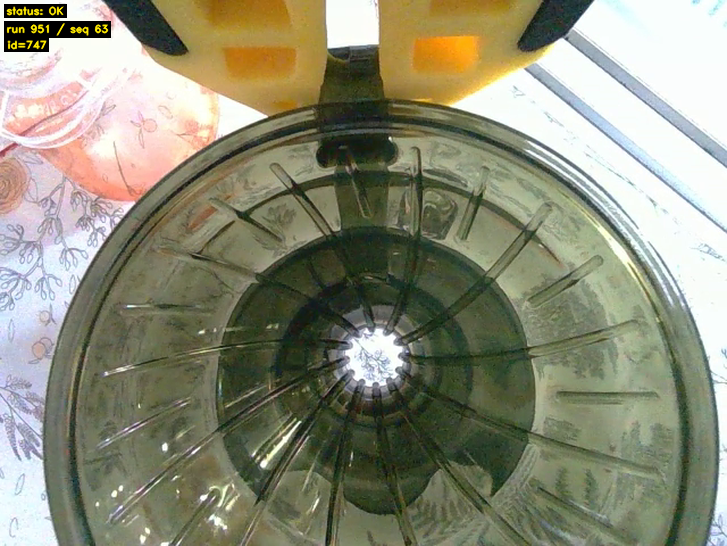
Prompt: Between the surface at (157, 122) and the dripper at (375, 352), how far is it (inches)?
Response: 8.5 inches

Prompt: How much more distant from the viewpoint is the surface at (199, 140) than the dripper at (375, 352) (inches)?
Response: 4.8 inches

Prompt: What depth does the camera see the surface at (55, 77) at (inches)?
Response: 6.9 inches

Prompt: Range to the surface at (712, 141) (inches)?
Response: 9.9 inches

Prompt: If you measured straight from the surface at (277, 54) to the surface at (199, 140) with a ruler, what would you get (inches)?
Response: 8.7 inches

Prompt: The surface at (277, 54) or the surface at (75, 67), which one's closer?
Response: The surface at (277, 54)

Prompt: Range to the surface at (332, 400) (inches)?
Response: 5.6 inches

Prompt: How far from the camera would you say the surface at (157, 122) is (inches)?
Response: 10.7 inches

